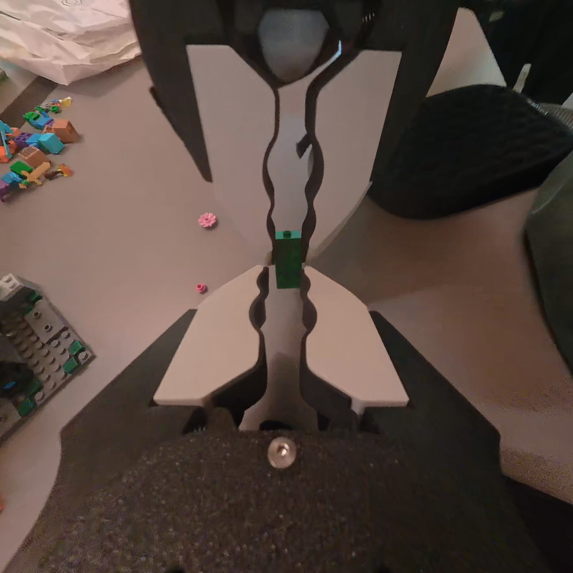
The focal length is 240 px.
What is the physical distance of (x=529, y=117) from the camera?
0.212 m

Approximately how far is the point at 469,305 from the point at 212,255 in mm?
196

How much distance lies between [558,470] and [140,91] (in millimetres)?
520

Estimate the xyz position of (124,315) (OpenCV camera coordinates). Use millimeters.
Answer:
(-123, 22, 182)

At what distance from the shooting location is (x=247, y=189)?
102 mm

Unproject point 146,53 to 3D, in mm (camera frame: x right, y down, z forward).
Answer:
(-42, -70, 72)

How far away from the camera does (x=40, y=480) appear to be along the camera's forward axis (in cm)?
14.1

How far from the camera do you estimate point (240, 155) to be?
0.305 ft

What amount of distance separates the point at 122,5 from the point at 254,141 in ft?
1.604

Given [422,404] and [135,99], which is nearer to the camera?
[422,404]

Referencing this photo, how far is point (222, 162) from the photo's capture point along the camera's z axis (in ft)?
0.309

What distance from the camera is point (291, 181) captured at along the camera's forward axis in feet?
0.752

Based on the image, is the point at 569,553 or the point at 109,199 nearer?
the point at 569,553

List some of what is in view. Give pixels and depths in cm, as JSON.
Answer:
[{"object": "small pink stud", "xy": [201, 288], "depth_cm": 18.2}, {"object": "grey baseplate build", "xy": [46, 347], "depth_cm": 17.1}]

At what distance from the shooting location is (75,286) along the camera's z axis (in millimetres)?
196

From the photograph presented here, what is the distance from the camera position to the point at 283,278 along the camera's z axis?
0.488 ft

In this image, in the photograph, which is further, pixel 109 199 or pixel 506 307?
pixel 109 199

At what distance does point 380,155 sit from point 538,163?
0.627 ft
